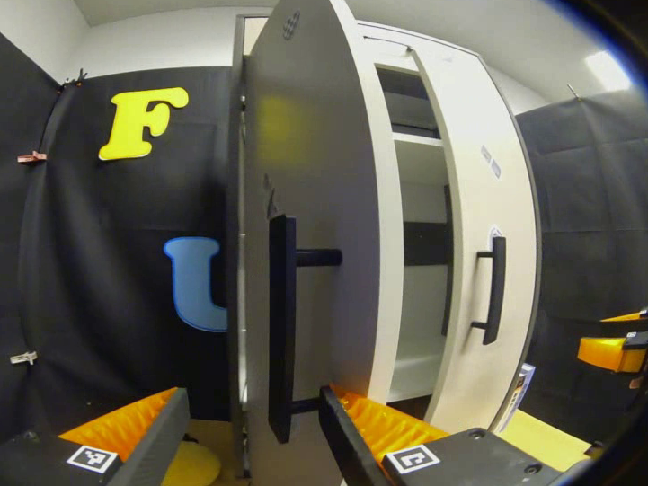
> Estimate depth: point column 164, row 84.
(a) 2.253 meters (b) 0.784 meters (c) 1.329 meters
b
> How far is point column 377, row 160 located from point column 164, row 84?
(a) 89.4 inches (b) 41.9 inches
b
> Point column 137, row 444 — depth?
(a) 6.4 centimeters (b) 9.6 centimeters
a
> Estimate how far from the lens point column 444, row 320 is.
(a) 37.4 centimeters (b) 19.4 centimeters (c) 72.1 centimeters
c
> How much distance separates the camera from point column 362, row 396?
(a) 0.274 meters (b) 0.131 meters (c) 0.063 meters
b
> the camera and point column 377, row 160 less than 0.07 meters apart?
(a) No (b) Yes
a
